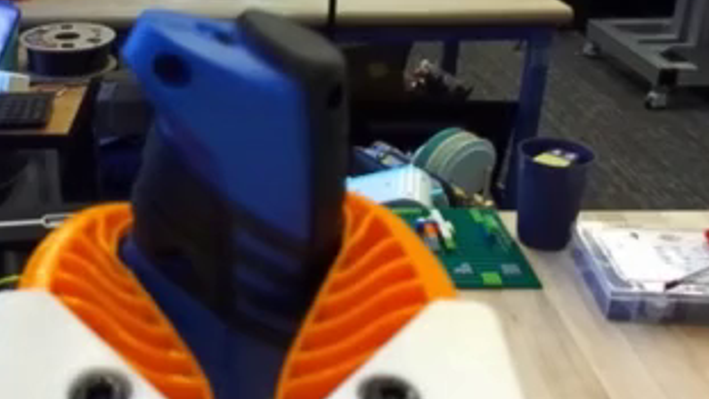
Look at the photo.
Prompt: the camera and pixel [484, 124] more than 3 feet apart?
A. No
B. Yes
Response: B

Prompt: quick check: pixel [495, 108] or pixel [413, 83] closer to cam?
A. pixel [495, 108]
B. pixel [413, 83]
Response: A

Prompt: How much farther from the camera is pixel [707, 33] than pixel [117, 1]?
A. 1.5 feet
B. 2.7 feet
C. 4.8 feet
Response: C

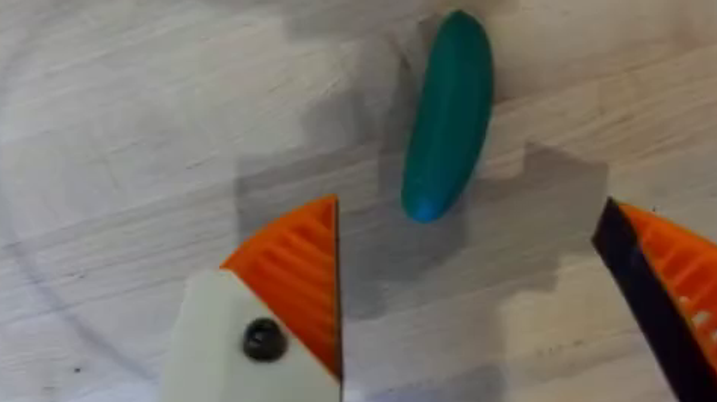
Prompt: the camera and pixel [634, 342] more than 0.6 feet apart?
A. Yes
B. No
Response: A

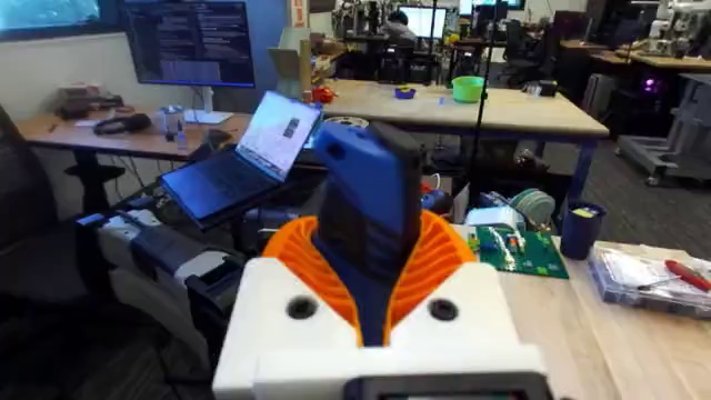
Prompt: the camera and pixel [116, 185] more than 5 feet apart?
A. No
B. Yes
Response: B

